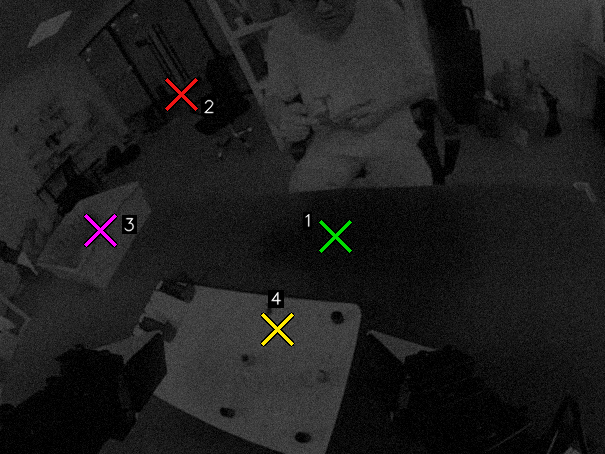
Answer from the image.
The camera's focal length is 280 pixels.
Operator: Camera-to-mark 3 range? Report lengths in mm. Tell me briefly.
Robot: Approximately 423 mm.
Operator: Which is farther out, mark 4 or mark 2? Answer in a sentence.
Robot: Mark 2 is deeper.
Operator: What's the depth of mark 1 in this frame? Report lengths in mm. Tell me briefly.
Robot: Maybe 352 mm.
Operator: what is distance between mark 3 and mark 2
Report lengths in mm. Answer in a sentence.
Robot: It's about 4389 mm.
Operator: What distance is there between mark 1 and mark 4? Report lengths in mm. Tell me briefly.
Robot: Somewhere around 140 mm.
